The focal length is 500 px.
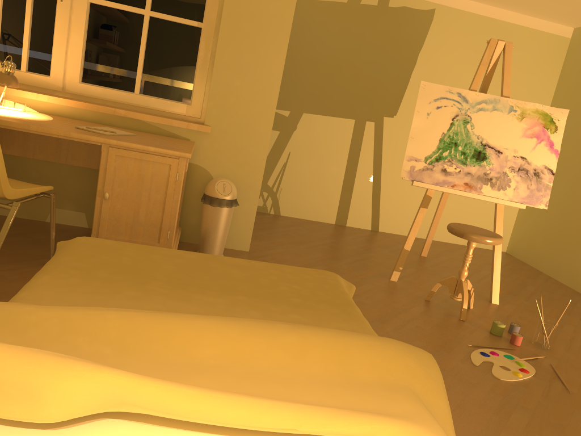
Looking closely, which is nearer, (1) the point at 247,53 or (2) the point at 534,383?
(2) the point at 534,383

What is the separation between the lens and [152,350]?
48.6 inches

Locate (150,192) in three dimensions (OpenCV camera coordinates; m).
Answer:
(-0.78, -0.14, 2.80)

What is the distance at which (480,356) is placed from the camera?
8.74 feet

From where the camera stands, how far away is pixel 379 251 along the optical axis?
448 centimetres

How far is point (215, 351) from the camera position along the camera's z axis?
127 cm

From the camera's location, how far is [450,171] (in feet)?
11.8

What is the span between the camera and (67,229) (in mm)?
3343

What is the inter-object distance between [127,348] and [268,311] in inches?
20.5

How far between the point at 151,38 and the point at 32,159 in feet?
3.69

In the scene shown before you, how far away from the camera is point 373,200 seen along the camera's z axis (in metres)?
5.21

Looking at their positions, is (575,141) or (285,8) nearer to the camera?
(285,8)

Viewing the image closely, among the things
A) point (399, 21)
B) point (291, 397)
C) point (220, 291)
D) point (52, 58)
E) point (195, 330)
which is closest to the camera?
point (291, 397)

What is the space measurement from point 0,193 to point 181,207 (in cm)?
136

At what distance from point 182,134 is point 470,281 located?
2.55 m

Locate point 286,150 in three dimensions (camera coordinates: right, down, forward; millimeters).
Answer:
(-36, -667, 4951)

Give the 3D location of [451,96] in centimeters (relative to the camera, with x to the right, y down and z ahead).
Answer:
(115, -87, 361)

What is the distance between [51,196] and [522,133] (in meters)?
3.08

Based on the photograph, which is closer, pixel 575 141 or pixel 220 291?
pixel 220 291

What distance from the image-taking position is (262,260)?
11.6 feet

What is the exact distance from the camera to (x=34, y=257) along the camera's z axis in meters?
2.77

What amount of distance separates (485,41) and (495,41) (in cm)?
154

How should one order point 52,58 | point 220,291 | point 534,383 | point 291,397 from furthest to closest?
point 52,58 > point 534,383 > point 220,291 > point 291,397
